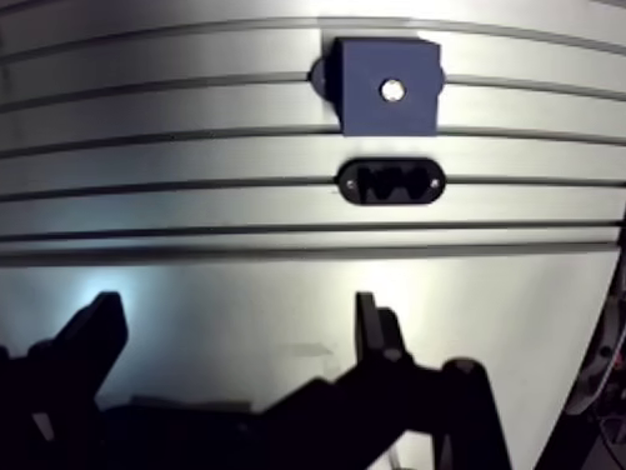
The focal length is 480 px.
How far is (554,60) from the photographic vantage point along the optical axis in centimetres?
41.2

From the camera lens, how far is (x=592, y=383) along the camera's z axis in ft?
1.810

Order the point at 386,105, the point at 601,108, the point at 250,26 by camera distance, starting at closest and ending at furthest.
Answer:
1. the point at 386,105
2. the point at 250,26
3. the point at 601,108

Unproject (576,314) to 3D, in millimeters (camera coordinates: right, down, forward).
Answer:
(338, 100, 541)

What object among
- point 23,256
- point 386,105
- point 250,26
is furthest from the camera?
point 23,256

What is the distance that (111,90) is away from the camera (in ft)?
1.390

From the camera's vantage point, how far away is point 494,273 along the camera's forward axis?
50.8cm

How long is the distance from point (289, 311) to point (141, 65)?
301mm

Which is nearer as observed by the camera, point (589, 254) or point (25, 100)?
point (25, 100)

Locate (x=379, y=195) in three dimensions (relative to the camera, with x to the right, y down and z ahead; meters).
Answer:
(0.064, -0.038, 0.462)

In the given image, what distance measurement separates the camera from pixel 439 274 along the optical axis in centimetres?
50.8

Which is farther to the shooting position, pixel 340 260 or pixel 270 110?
pixel 340 260

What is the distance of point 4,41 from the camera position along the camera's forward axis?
38.5cm

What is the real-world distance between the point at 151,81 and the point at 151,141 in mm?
61

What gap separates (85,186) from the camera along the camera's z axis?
464 mm

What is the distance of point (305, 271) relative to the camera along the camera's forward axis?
19.65 inches

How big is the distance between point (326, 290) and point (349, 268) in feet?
0.119

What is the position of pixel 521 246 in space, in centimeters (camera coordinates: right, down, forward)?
(23.4, 1.2, 50.2)

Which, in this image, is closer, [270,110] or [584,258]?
[270,110]

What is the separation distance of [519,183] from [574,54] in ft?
0.500

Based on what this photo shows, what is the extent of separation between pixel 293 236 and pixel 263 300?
0.259ft

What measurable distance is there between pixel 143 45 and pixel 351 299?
0.338m

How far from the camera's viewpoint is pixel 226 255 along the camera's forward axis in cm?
49.6
